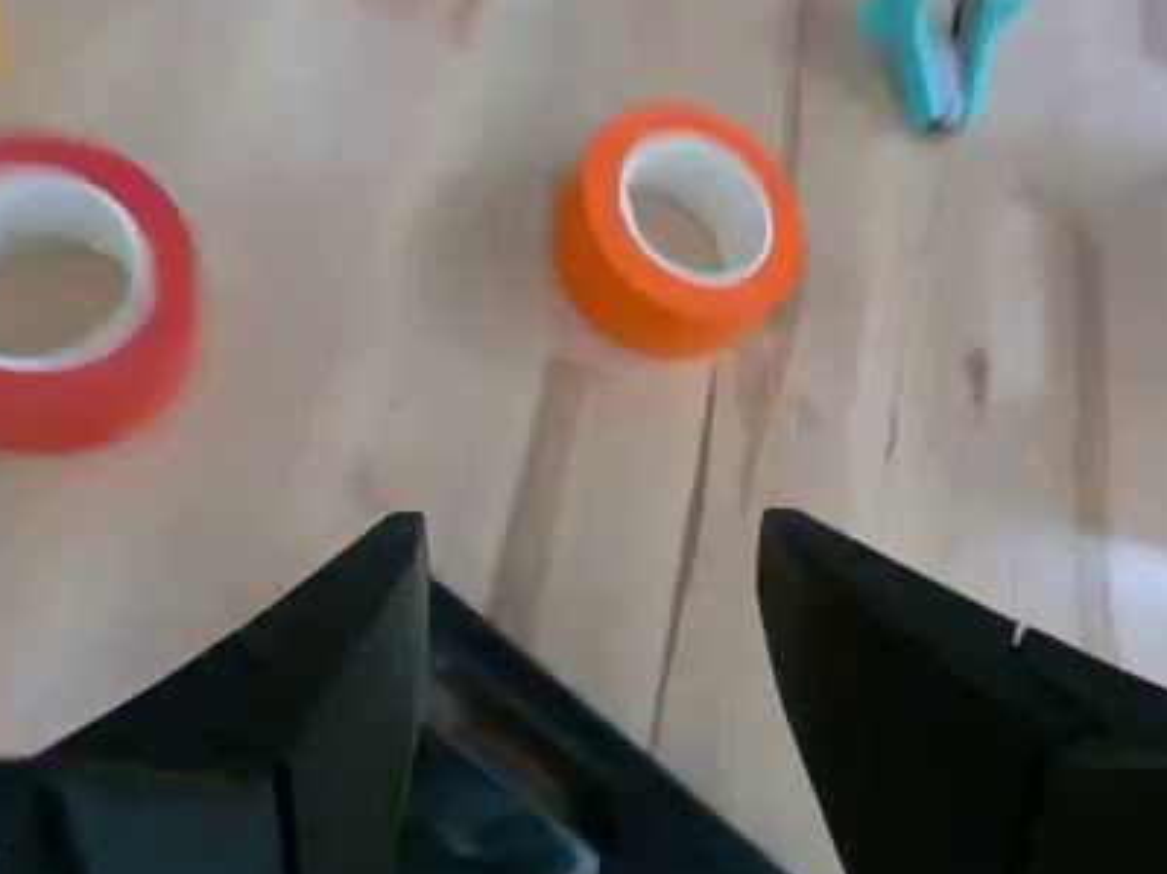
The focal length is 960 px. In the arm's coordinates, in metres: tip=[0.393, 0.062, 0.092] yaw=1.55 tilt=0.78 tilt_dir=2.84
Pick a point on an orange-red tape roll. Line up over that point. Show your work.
Orange-red tape roll: at (7, 191)
Spot straight below the gripper: (445, 669)
Offset right in the image ≈ -0.097 m
Offset up in the image ≈ 0.088 m
Image right, in the arm's axes = (cos(yaw), sin(yaw)) = (cos(1.55), sin(1.55)) = (0.021, 1.000)
Image up, in the arm's axes = (-sin(yaw), cos(yaw)) = (-1.000, 0.021)
Move = offset right × image right + offset up × image up = -0.097 × (0.021, 1.000) + 0.088 × (-1.000, 0.021) = (-0.090, -0.095) m
Target = tip + move = (0.393, 0.062) + (-0.090, -0.095) = (0.303, -0.033) m
Distance to move = √((-0.090)² + (-0.095)²) = 0.131 m
Lined up to begin with (within 0.02 m)? 0.131 ≥ 0.02, so no
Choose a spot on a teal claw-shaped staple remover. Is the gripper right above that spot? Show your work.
Teal claw-shaped staple remover: at (934, 16)
Spot straight below the gripper: (445, 669)
Offset right in the image ≈ 0.150 m
Offset up in the image ≈ 0.205 m
Image right, in the arm's axes = (cos(yaw), sin(yaw)) = (cos(1.55), sin(1.55)) = (0.021, 1.000)
Image up, in the arm's axes = (-sin(yaw), cos(yaw)) = (-1.000, 0.021)
Move = offset right × image right + offset up × image up = 0.150 × (0.021, 1.000) + 0.205 × (-1.000, 0.021) = (-0.202, 0.154) m
Target = tip + move = (0.393, 0.062) + (-0.202, 0.154) = (0.191, 0.216) m
Distance to move = √((-0.202)² + 0.154²) = 0.254 m
Lined up (within 0.02 m)? 0.254 ≥ 0.02, so no
